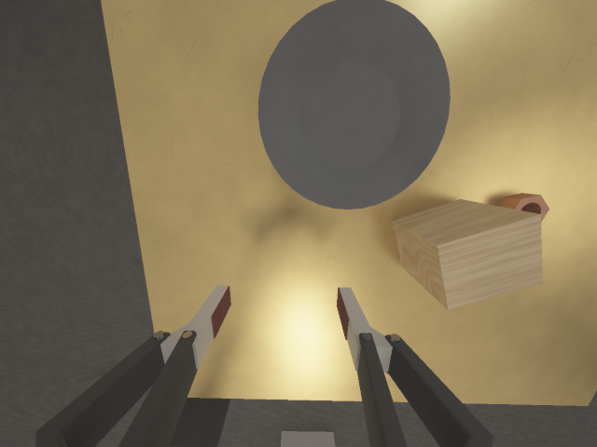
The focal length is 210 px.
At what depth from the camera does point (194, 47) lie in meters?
0.175

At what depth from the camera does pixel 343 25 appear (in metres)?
0.162

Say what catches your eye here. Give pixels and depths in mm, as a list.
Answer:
- nut (523,199): 196 mm
- plate (354,102): 184 mm
- block (471,250): 149 mm

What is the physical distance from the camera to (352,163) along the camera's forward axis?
0.197m

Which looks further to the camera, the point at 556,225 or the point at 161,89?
the point at 556,225

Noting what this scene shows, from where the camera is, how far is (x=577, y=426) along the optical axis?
152.8 centimetres

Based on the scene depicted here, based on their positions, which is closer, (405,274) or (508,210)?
(508,210)

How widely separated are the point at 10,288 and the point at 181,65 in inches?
74.39

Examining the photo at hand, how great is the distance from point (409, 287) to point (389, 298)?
2.6cm

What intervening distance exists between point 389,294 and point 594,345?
28.3 centimetres

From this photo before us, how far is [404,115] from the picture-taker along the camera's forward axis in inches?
7.31

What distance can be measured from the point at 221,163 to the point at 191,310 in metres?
0.174

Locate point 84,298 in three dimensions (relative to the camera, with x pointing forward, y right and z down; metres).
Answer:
(1.193, -1.236, 0.434)

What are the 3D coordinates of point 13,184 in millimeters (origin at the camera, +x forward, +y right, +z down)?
(1022, -1409, -191)

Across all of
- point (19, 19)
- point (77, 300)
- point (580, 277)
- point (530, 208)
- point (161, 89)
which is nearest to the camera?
point (161, 89)

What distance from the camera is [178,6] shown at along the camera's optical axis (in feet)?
0.550

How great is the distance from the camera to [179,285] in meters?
0.233

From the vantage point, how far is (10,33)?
2.827 ft
